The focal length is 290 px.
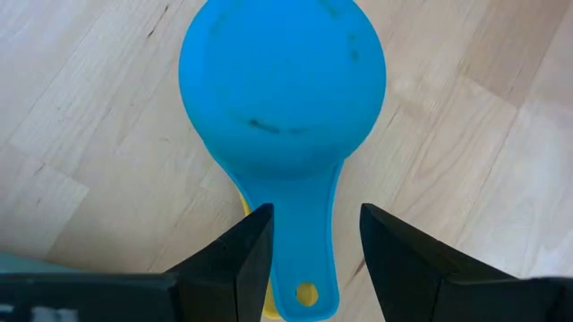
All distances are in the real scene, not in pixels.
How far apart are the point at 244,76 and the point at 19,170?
0.13 meters

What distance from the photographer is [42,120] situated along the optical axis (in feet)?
0.48

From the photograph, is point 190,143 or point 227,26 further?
point 190,143

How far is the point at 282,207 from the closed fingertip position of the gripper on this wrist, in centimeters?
1.8

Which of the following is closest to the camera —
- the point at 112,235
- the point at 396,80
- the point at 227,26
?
the point at 227,26

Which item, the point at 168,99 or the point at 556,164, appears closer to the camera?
the point at 168,99

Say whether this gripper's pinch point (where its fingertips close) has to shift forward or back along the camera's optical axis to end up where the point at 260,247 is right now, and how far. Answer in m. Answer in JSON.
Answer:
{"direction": "back", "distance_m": 0.031}

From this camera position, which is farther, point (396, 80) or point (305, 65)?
point (396, 80)

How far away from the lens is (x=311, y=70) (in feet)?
0.33

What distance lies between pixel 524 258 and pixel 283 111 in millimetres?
173

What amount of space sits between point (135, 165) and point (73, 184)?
3.1 cm

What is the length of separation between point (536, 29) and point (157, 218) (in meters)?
0.26

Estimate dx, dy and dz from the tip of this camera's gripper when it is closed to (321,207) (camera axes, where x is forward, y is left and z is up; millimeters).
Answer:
(17, -4, 0)

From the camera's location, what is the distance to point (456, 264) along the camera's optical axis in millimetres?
62

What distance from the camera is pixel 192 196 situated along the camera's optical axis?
0.15 metres

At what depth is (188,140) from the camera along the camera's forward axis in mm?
154

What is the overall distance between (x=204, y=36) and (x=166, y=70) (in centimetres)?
7.1

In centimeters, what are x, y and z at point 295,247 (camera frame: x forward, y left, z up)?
(12.7, -0.3, -3.7)

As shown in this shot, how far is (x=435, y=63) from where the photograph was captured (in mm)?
173

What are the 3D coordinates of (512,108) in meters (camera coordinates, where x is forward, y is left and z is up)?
(0.176, -0.138, 0.034)

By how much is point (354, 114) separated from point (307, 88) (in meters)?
0.02

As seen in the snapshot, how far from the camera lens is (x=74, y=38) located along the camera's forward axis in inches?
5.99

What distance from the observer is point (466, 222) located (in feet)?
0.55

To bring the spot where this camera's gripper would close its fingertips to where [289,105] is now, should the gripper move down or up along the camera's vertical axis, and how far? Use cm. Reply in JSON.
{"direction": "up", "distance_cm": 3.9}

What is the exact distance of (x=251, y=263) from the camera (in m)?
0.07

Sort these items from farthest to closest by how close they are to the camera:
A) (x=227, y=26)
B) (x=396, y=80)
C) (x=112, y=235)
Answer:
(x=396, y=80) → (x=112, y=235) → (x=227, y=26)

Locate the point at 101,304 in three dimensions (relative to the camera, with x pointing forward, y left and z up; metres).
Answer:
(0.036, 0.024, -0.018)
